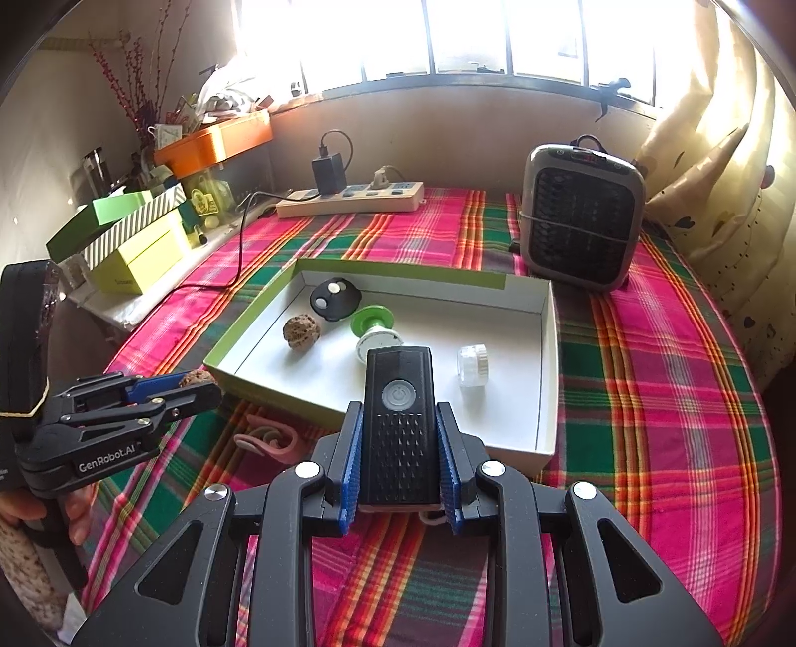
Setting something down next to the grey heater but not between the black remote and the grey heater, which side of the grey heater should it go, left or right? Right
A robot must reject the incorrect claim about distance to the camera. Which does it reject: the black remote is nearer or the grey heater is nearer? The grey heater is nearer
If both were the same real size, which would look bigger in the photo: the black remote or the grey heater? The black remote
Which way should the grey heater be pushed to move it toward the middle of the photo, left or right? Left
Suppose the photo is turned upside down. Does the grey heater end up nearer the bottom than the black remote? Yes
